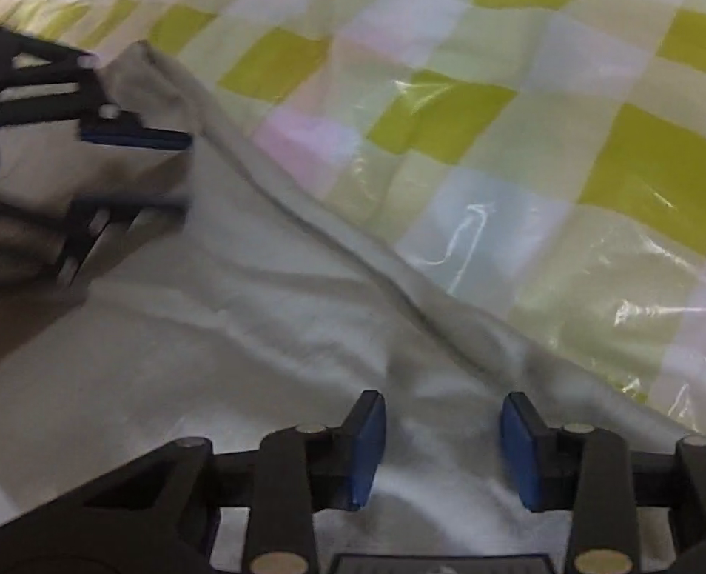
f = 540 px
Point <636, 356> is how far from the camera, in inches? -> Maybe 6.4 in.
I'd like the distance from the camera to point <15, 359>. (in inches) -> The depth is 9.5 in.
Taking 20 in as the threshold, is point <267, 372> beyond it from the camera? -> No
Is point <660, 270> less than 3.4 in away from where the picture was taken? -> No
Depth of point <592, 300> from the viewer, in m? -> 0.180 m.
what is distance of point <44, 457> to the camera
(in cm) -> 20.9 cm or so.
